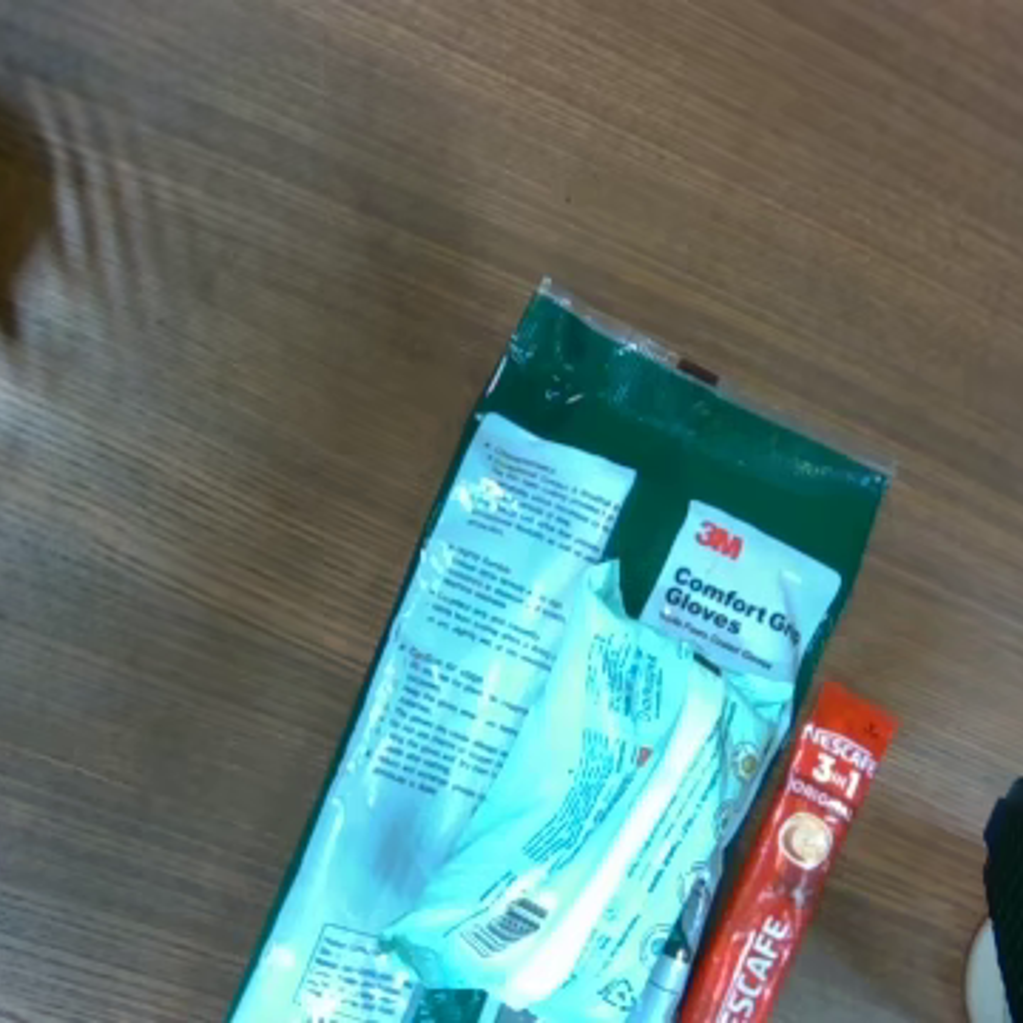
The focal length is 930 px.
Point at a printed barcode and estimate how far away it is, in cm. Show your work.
Position in the image: (515, 924)
Opposite edges: (473, 948), (541, 906)
Size in the image = sqrt((541 - 473)**2 + (948 - 906)**2) = 80 px
Real size ~ 2.1 cm
Distance = focal length * real size / size in the image = 930 * 2.1 / 80 = 24.4 cm
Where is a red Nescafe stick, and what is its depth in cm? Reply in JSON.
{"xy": [743, 967], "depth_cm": 28.4}
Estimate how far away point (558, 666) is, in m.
0.263
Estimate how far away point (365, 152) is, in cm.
30.8
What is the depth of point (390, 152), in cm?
30.9
